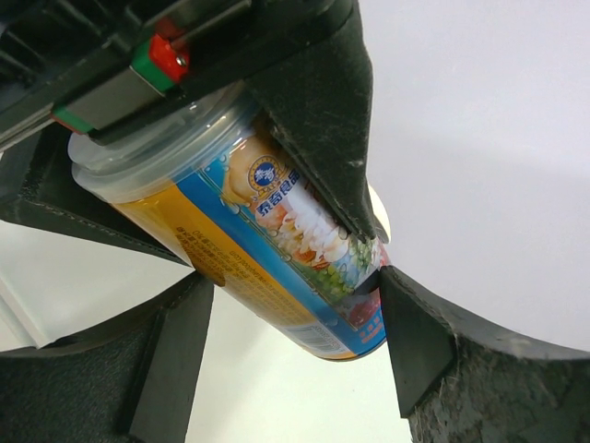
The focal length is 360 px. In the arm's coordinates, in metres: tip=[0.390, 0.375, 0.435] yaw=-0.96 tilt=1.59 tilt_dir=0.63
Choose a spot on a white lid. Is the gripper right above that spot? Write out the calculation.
White lid: pixel (123, 171)
Where the gripper would land: (170, 353)
Error right in the image: about -0.075 m
Error up in the image: about -0.020 m (measured parallel to the ground, though from here the point appears above the landing spot)
Image right, in the arm's axes = (cos(yaw), sin(yaw)) = (cos(-0.96), sin(-0.96)) = (0.574, -0.819)
Image up, in the arm's axes = (-sin(yaw), cos(yaw)) = (0.819, 0.574)
Move = error right * image right + error up * image up = -0.075 * (0.574, -0.819) + (-0.020) * (0.819, 0.574) = (-0.059, 0.050) m
New position = tip + move = (0.390, 0.375) + (-0.059, 0.050) = (0.331, 0.425) m
Distance to move = sqrt((-0.059)^2 + 0.050^2) = 0.077 m
Lined up (within 0.02 m)? 0.077 >= 0.02, so no
